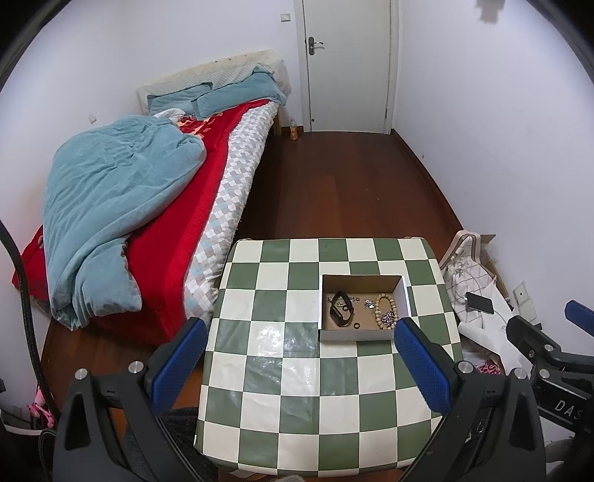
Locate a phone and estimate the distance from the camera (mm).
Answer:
(481, 303), 683 mm

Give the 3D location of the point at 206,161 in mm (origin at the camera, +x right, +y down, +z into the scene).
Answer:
(-403, -398, 879)

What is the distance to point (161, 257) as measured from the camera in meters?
0.545

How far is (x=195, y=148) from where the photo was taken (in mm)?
815

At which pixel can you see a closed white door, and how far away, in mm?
(345, 63), 1546 mm

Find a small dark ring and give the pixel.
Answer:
(356, 326)

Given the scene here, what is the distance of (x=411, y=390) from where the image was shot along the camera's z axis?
1.172ft

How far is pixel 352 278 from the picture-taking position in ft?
1.534

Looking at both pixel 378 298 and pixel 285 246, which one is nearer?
pixel 378 298

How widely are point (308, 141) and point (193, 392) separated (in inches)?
85.84

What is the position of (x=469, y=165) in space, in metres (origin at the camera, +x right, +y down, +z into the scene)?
(0.974, -0.497, 0.967)

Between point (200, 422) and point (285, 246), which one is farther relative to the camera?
point (285, 246)

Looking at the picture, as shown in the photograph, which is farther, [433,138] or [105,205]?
[433,138]

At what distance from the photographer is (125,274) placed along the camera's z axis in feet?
1.508

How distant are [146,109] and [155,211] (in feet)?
7.233

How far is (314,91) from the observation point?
1808 millimetres

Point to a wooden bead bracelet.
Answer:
(384, 312)

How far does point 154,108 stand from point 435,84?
2.556 metres

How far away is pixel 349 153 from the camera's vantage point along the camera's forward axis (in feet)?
6.028

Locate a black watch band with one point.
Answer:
(341, 310)

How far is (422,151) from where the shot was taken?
152.8 cm

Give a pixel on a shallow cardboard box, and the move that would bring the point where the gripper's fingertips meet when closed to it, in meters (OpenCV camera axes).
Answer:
(327, 336), offset (0.055, 0.129, 0.290)

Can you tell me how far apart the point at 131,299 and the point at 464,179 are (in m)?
1.615
